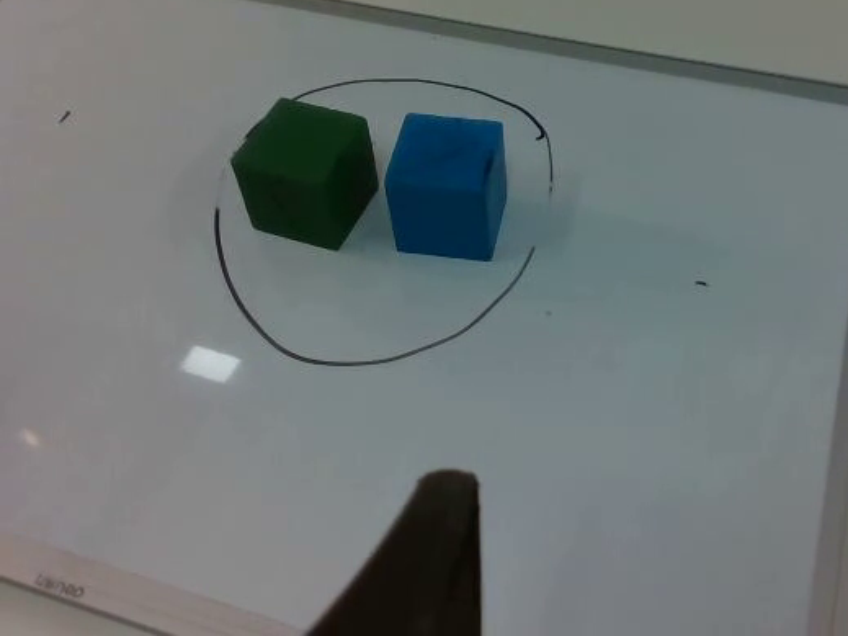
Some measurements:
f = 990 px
If this image were shown on a transparent display and viewed from its back, is the green cube located at (303, 165) to the left or right of the blue cube located at (445, 179)?

right

If this photo were rotated 90 degrees clockwise, would the blue cube located at (445, 179) be above or below the green cube located at (303, 165)?

below

